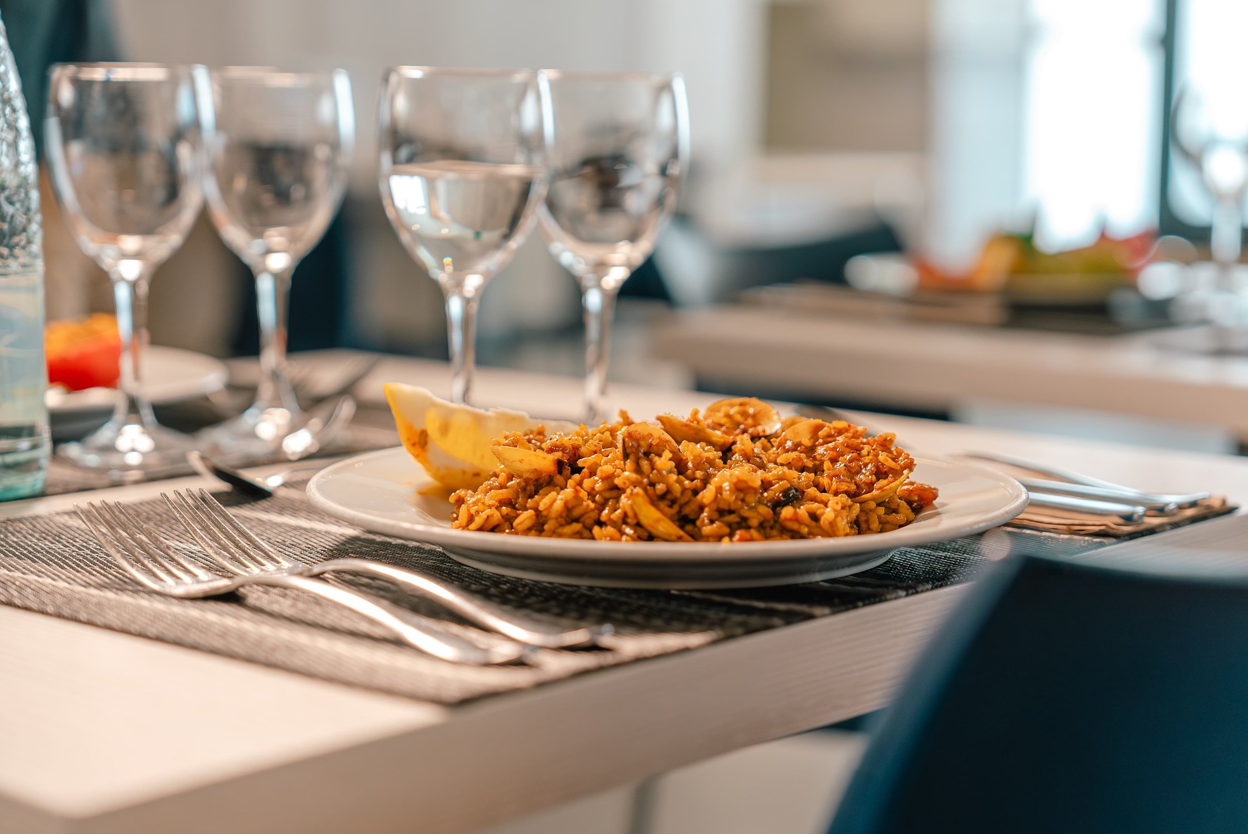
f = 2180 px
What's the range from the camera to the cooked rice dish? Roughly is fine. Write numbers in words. seventy-seven centimetres
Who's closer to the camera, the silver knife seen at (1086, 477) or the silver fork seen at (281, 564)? the silver fork
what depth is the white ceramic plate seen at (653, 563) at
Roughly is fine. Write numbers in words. seventy-four centimetres
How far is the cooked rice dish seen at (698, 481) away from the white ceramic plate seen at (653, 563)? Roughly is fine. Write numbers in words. four centimetres
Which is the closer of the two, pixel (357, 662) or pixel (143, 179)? pixel (357, 662)
